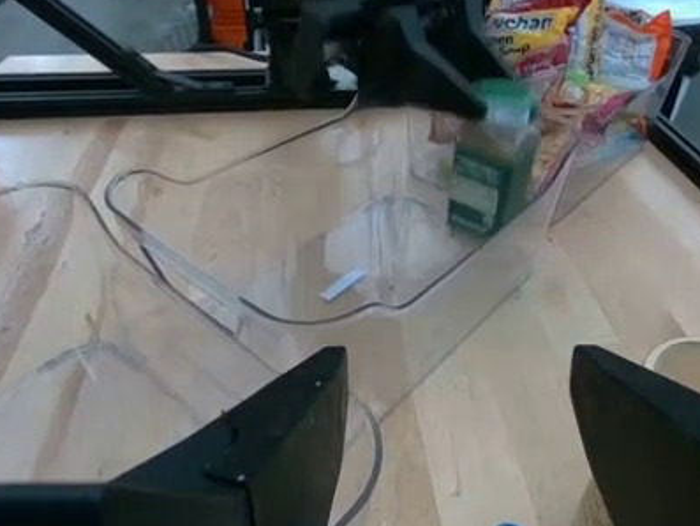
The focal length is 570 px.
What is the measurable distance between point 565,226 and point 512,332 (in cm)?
14.0

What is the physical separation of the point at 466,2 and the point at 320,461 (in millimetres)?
360

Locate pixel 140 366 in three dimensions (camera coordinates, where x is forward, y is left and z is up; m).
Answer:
(0.360, 0.127, -0.063)

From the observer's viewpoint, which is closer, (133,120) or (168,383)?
(168,383)

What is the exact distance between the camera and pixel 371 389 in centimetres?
34.0

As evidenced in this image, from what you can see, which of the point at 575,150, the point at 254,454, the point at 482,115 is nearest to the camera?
the point at 254,454

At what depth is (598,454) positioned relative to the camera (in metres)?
0.090

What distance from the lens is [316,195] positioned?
1.672 ft

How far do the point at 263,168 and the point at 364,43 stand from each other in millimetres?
238

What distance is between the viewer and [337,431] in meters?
0.094

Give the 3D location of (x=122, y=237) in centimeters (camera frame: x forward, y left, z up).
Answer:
(46.5, 17.7, 2.0)

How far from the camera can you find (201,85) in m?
0.641

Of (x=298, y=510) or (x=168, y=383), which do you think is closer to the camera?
(x=298, y=510)

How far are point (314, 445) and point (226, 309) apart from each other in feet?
1.067

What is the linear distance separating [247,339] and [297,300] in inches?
1.82

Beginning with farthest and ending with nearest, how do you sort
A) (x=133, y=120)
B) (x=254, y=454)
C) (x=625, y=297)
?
(x=133, y=120), (x=625, y=297), (x=254, y=454)

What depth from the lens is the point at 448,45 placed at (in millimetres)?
374

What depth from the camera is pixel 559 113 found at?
44.8 centimetres

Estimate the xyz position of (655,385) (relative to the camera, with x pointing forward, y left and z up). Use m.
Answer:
(0.081, -0.045, -0.018)

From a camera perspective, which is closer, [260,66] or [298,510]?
[298,510]

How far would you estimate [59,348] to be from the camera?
1.226 feet

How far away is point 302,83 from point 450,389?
20.0 cm

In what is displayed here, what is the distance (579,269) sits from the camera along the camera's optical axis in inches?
16.59
